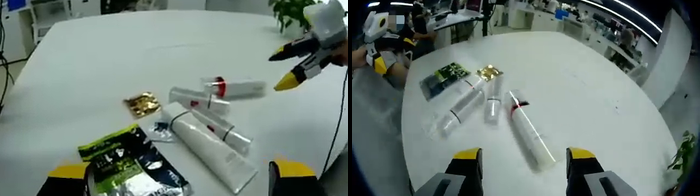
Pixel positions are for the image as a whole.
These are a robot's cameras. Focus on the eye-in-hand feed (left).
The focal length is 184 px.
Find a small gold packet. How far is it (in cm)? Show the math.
Position in the image: (144, 103)
Edge pixels: (128, 110), (157, 99)
Apparent size = sqrt((157 - 128)**2 + (110 - 99)**2) = 31 px
True size ~ 6.4 cm
Distance from the camera = focal length * true size / apparent size = 184 * 6.4 / 31 = 38.0 cm
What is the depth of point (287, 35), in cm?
97.4
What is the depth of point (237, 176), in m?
0.239
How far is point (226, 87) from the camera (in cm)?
40.1
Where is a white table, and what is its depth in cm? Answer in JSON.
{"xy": [117, 59], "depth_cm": 52.8}
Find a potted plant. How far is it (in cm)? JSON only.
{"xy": [295, 6], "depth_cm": 83.6}
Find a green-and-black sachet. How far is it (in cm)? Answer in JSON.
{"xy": [131, 176], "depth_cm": 23.0}
